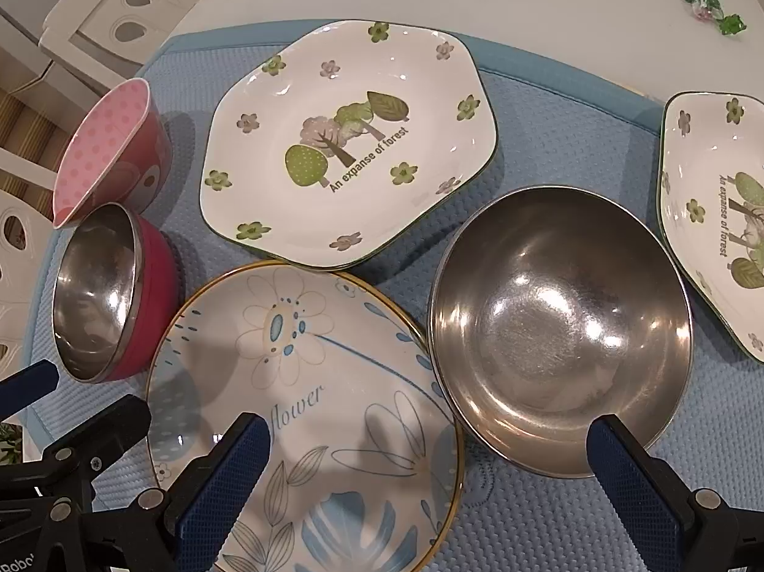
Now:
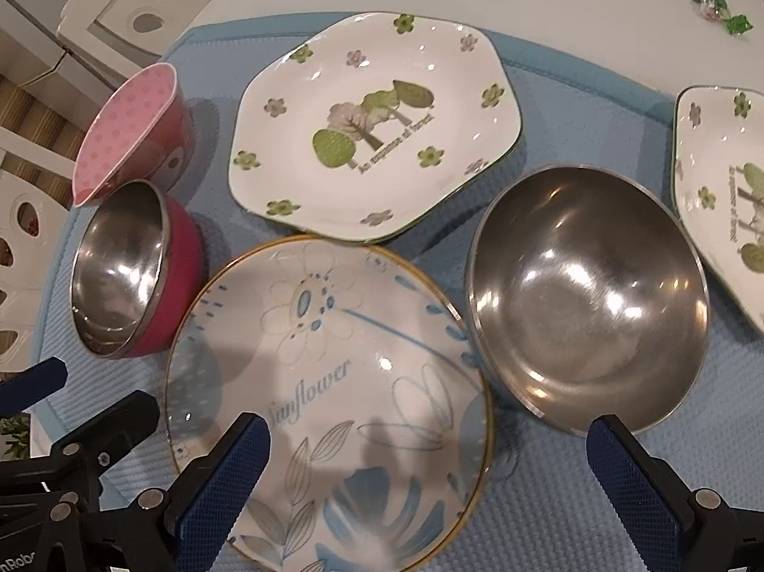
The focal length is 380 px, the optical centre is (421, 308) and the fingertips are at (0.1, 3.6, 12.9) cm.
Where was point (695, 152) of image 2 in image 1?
[684, 162]
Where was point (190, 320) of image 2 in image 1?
[166, 345]
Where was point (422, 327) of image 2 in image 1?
[393, 354]
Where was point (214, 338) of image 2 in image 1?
[190, 362]
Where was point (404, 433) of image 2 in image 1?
[377, 459]
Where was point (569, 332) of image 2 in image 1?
[544, 360]
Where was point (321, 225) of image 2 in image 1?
[289, 250]
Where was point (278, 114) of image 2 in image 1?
[250, 130]
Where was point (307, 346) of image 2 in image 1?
[280, 371]
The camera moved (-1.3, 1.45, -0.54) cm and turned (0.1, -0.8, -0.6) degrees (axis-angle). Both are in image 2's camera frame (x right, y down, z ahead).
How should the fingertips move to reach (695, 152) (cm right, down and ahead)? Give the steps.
In image 1: (684, 162)
Lens distortion: too large to triangulate
Depth by eye ≈ 21.1 cm
Right of the camera ≈ 20.5 cm
Down from the camera ≈ -11.7 cm
Offset = (right, down, depth) − fingertips = (20.5, -11.7, 21.1) − (0.1, 3.6, 12.9) = (20.4, -15.3, 8.2) cm
Would the fingertips close on that exact spot? no
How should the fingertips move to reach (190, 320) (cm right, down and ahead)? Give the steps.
In image 1: (166, 345)
Lens distortion: too large to triangulate
Depth by eye ≈ 22.0 cm
Right of the camera ≈ -15.5 cm
Down from the camera ≈ 0.8 cm
Offset = (right, down, depth) − fingertips = (-15.5, 0.8, 22.0) − (0.1, 3.6, 12.9) = (-15.6, -2.8, 9.1) cm
Would the fingertips close on that exact spot? no
